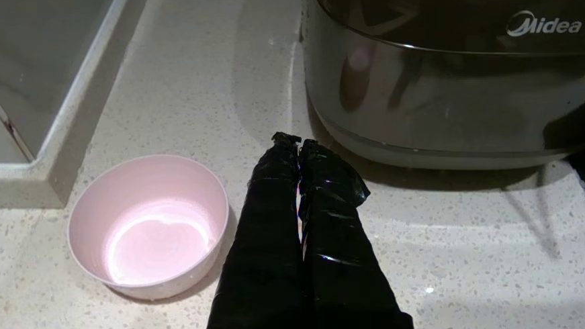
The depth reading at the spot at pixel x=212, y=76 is 19.3 inches.
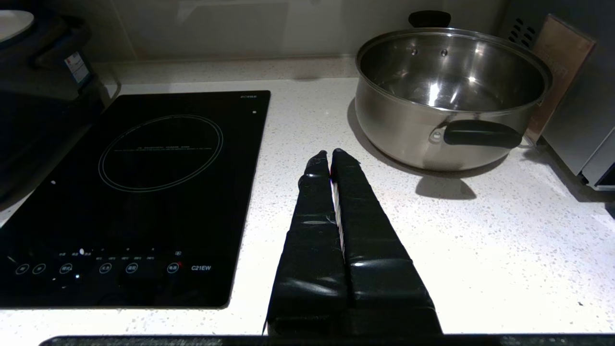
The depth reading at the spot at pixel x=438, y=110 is 12.1 inches.
